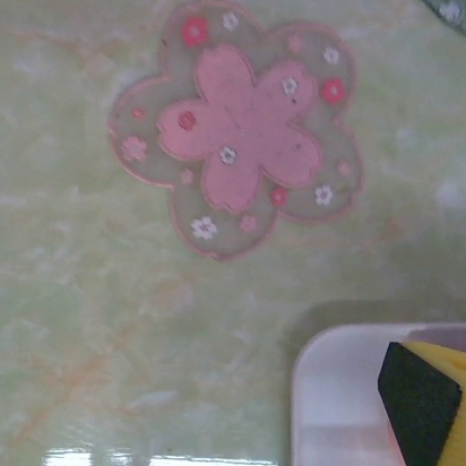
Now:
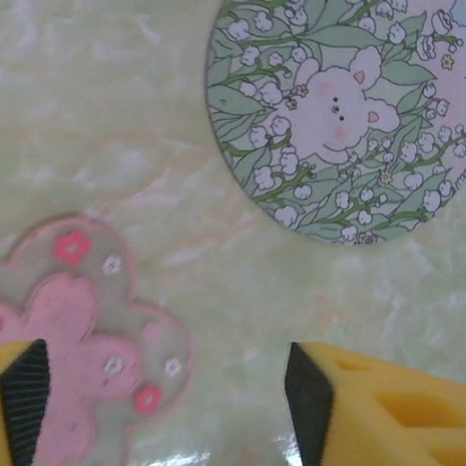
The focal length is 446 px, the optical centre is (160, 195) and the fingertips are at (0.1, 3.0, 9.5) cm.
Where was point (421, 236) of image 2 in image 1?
out of view
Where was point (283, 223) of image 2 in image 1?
[445, 17]
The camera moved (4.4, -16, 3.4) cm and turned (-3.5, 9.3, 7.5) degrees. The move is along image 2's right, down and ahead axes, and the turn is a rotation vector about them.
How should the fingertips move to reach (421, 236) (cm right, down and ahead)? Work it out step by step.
Same point in image 1: out of view, so can't triangulate
Depth by eye: about 26.8 cm
Right of the camera = (x - centre x) * depth / focal length = (421 - 160) * 26.8 / 446 = 15.7 cm
Down from the camera = (y - centre y) * depth / focal length = (236 - 195) * 26.8 / 446 = 2.5 cm
From the fingertips = (right, down, depth) - fingertips = (15.7, 2.5, 26.8) - (0.1, 3.0, 9.5) = (15.6, -0.5, 17.3) cm
Would the fingertips close on that exact spot? no
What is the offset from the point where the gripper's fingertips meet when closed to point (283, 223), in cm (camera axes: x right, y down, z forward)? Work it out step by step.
Same point in image 1: (445, 17)
Lens distortion: small
Corrected for the turn = (445, 17) rotated by (3.5, -9.3, -7.5) degrees = (333, -29)
Shift in y = -29 - 223 = -252 px
Pixels from centre = -29 - 195 = -224 px
Depth = (focal length * move down - pixels from centre * move ahead) / shift = (446 * (-16) - (-224) * 3.4) / (-252) = (-7136 - (-761.6)) / (-252) = -6374.4 / (-252) = 25.3 cm
Right of the camera = (x - centre x) * depth / focal length = (283 - 160) * 25.3 / 446 = 7.0 cm
Down from the camera = (y - centre y) * depth / focal length = (223 - 195) * 25.3 / 446 = 1.6 cm
From the fingertips = (right, down, depth) - fingertips = (7.0, 1.6, 25.3) - (0.1, 3.0, 9.5) = (6.9, -1.4, 15.8) cm
Would the fingertips close on that exact spot? no
